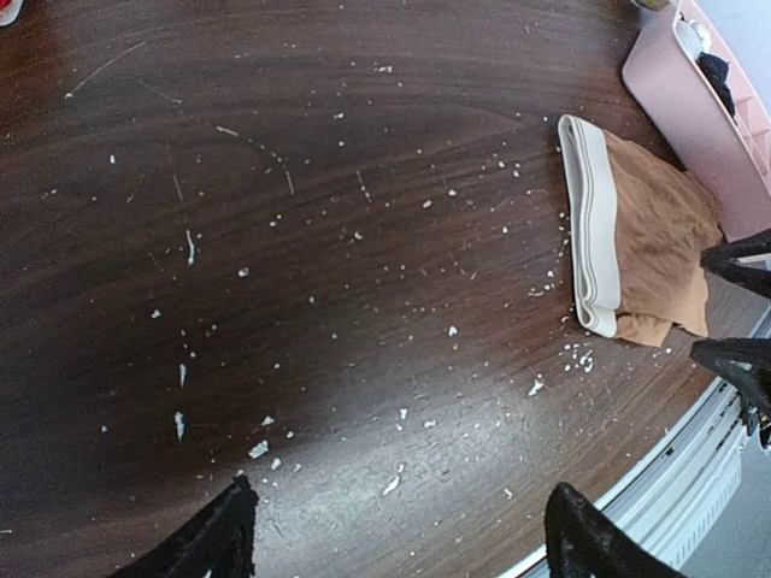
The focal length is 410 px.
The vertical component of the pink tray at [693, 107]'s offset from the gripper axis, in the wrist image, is 13.4 centimetres up.
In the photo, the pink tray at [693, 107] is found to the right of the gripper.
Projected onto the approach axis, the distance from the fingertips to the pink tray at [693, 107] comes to 28.4 centimetres.
